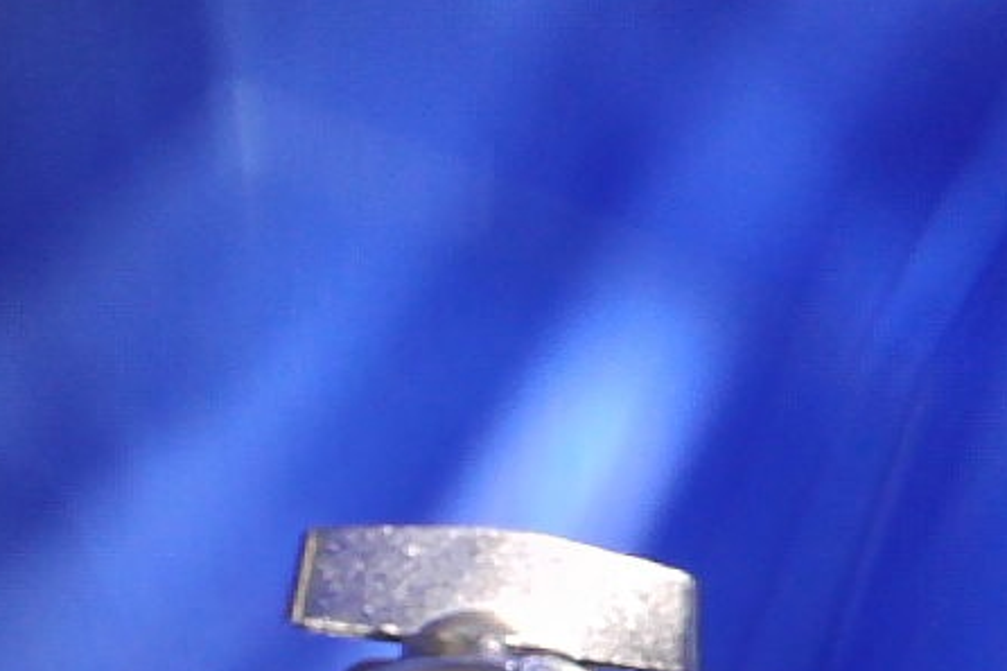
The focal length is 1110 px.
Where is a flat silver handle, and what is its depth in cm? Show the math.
Position in the image: (500, 599)
Edge pixels: (298, 567), (697, 617)
Apparent size = sqrt((697 - 298)^2 + (617 - 567)^2) = 402 px
Real size: about 4.5 cm
Depth = focal length * real size / apparent size = 1110 * 4.5 / 402 = 12.4 cm
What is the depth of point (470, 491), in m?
0.36
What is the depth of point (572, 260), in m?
0.42
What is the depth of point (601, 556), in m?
0.12
